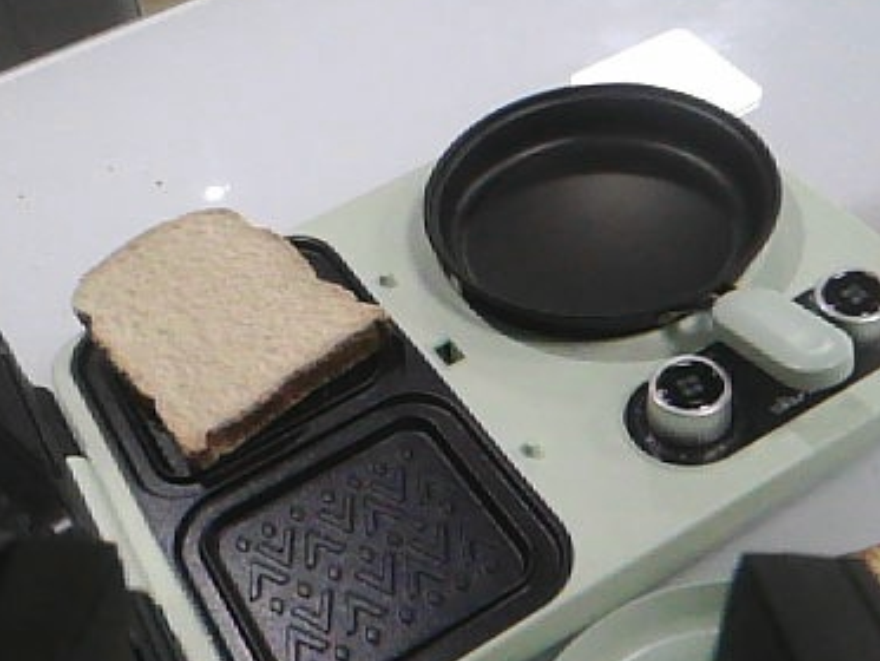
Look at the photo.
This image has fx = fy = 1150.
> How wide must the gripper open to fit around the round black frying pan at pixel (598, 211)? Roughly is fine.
16 centimetres.
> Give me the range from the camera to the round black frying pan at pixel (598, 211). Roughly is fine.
57 centimetres.
